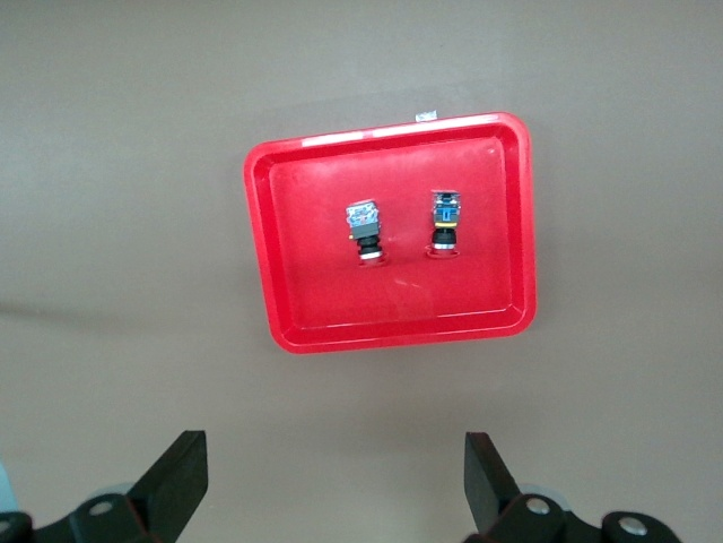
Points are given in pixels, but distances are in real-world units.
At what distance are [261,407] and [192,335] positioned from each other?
0.461 feet

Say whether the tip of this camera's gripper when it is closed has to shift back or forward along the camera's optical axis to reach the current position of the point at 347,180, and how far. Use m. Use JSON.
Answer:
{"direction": "forward", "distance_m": 0.376}

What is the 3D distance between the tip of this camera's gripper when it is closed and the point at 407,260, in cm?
40.6

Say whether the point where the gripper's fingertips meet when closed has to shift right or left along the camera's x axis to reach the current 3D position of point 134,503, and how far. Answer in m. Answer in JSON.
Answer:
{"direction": "left", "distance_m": 0.049}

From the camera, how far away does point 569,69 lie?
0.491 metres

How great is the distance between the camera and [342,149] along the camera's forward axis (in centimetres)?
52.4

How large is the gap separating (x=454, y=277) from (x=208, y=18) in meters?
0.427

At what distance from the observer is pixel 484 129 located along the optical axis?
0.502 meters

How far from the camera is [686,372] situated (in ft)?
1.851

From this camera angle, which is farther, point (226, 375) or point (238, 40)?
point (226, 375)

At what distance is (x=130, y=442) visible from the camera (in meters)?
0.652

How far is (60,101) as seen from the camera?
0.543 m

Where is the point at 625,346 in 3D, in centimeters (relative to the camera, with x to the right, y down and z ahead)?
(33.6, 9.1, 56.2)

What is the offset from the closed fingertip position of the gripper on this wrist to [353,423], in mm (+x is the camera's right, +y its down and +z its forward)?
(-7, 145, 453)

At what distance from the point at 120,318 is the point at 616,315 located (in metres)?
0.662

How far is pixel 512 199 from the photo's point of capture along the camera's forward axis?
519 mm

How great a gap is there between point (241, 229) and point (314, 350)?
0.182 meters

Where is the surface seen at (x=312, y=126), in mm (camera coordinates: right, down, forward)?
(-64, -181, 528)

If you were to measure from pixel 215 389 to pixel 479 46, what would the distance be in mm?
557

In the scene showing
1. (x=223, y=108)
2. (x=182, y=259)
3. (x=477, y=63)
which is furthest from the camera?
(x=182, y=259)

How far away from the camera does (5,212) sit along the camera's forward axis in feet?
1.909

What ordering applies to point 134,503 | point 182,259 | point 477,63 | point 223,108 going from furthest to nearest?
1. point 182,259
2. point 223,108
3. point 477,63
4. point 134,503

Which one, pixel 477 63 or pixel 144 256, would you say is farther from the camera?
pixel 144 256

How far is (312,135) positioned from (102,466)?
0.591 m

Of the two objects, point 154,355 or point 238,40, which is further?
point 154,355

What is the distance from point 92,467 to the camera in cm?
66.9

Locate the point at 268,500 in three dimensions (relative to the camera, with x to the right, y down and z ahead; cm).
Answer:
(-14.6, 33.9, 65.8)
